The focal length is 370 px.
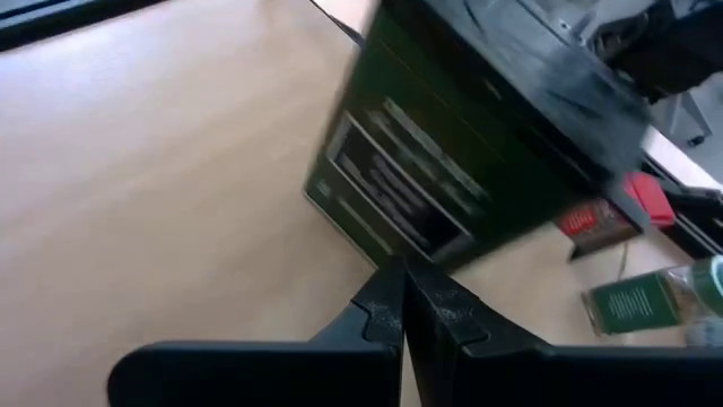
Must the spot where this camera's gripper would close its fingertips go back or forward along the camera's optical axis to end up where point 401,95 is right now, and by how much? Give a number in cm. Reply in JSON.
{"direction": "back", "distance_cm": 2.7}

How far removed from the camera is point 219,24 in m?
0.151

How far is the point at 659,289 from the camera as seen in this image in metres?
0.284

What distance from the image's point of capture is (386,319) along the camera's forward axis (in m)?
0.066

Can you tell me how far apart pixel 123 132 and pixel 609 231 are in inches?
13.97

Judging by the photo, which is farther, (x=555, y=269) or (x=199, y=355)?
(x=555, y=269)

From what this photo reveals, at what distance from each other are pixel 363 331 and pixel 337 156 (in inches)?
2.36

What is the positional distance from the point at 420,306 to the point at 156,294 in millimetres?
75

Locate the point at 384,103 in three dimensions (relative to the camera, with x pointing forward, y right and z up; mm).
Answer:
(87, 5, 24)

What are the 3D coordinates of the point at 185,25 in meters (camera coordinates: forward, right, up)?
(0.145, -0.071, 0.072)

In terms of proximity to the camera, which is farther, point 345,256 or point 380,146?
point 345,256

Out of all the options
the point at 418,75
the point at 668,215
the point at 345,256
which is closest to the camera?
the point at 418,75

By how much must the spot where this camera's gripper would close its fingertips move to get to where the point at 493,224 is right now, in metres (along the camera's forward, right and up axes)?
(-0.021, 0.021, 0.015)

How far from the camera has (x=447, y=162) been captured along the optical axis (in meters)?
0.085

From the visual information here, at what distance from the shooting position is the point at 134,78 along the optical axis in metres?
0.128

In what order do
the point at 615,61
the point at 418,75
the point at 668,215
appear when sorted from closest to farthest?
the point at 418,75 < the point at 668,215 < the point at 615,61

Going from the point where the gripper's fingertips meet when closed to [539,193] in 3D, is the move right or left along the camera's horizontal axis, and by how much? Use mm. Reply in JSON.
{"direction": "right", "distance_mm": 27}

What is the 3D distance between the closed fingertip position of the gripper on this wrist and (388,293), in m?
0.034

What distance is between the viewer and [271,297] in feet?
0.368

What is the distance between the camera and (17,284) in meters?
0.093

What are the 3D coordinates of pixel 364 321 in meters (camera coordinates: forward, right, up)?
(0.065, 0.000, -0.020)

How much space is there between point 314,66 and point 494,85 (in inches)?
4.27

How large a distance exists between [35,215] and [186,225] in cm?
3.9

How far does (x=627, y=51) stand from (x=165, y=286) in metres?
0.418

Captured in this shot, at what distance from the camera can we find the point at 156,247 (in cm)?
10.7

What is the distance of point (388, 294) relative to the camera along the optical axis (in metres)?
0.076

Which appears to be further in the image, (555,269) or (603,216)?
(555,269)
